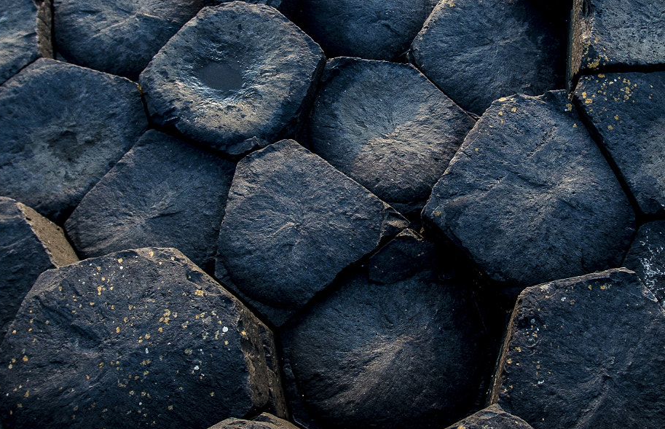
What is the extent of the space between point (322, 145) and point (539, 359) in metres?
0.86

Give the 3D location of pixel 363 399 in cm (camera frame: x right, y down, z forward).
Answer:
(8, 44, 157)

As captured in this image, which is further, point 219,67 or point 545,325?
point 219,67

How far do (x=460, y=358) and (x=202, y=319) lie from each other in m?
0.63

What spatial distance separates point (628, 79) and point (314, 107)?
2.90ft

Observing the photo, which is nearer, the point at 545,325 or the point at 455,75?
the point at 545,325

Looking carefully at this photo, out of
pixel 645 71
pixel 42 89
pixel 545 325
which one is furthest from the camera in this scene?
pixel 42 89

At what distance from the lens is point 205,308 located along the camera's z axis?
1464 mm

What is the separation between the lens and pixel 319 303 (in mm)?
1659

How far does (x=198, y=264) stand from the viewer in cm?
175

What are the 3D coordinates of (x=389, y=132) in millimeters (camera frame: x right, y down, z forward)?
(169, -241, 1853)

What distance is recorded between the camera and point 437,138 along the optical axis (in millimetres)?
1828

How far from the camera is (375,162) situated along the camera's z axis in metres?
1.81

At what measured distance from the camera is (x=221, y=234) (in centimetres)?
167

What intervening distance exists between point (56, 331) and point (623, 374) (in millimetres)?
1252

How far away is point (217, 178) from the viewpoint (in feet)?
5.96

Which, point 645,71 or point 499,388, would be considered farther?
point 645,71

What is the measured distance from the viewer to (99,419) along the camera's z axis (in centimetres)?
143

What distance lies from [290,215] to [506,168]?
1.84ft

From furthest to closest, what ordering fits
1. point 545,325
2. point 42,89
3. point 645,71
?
point 42,89 > point 645,71 > point 545,325

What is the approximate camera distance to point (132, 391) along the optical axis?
142 centimetres

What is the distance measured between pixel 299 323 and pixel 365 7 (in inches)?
40.9

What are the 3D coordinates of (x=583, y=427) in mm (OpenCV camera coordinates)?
(540, 452, 1358)
